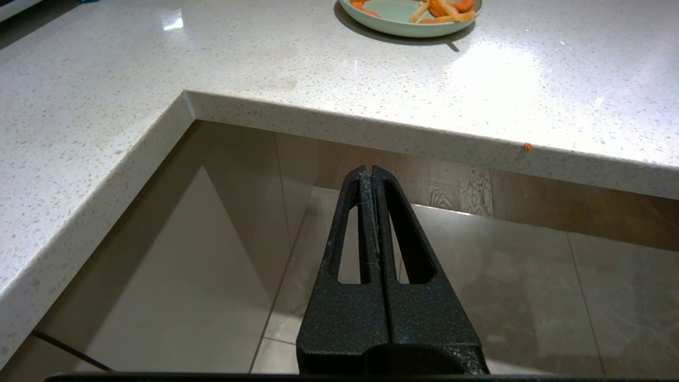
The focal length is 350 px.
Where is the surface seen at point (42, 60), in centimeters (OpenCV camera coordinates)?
(-31.7, -14.7, 36.6)

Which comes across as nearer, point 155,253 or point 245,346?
point 155,253

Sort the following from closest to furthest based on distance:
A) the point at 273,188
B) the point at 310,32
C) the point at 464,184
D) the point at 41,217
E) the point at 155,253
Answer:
1. the point at 41,217
2. the point at 155,253
3. the point at 310,32
4. the point at 273,188
5. the point at 464,184

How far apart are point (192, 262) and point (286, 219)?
1.668 ft

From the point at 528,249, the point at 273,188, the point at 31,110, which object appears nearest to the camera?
the point at 31,110

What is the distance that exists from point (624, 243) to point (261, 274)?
1.347 metres

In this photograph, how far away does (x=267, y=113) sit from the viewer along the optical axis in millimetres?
338

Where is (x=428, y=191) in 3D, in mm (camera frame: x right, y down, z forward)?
(368, -24, 1428)

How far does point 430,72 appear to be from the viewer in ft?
1.233

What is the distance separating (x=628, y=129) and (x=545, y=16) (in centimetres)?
26.2

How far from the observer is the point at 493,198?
1.417m

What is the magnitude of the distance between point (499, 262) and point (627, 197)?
28.51 inches

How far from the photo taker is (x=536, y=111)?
33.8 centimetres

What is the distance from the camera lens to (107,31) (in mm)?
411

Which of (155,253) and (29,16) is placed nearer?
(155,253)

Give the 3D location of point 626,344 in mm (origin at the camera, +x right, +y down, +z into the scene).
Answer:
(879, 451, 1048)

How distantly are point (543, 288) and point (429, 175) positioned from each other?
60.0 cm

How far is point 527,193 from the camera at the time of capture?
1446mm

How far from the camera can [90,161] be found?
272mm

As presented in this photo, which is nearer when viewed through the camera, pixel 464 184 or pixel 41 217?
pixel 41 217

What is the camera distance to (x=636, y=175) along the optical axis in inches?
12.13

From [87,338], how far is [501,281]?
1.176 meters

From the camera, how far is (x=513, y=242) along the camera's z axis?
1282mm
